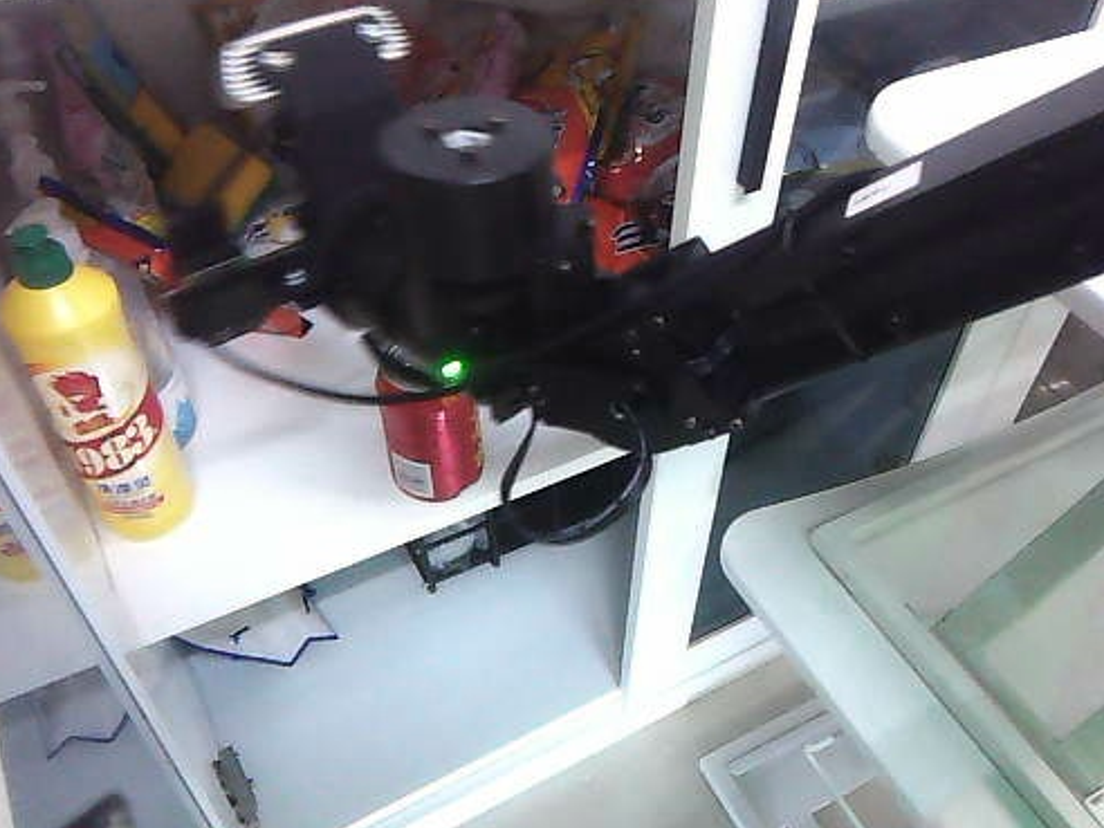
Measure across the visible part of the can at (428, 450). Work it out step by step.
Actual size ≈ 6.2 cm
Endpoints: (390, 457), (480, 442)
Size in the image = √((480 - 390)² + (457 - 442)²) = 91 px
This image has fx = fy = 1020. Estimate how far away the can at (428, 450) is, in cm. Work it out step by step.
Depth = focal length × actual size / size in the image = 1020 × 6.2 / 91 = 69.5 cm
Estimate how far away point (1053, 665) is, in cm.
75.9
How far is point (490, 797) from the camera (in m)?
1.069
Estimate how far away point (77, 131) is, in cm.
77.9
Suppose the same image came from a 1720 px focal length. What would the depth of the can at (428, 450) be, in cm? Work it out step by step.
Depth = focal length × actual size / size in the image = 1720 × 6.2 / 91 = 117.2 cm
